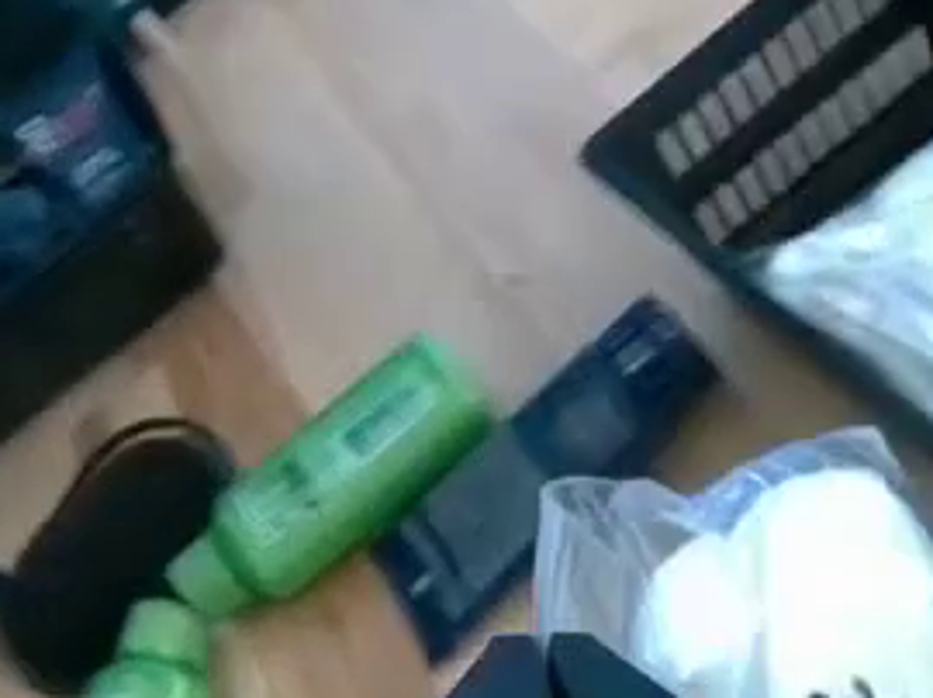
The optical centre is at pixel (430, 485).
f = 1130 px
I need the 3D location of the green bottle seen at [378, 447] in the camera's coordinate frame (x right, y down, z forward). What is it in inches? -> -0.8, -0.3, 11.7
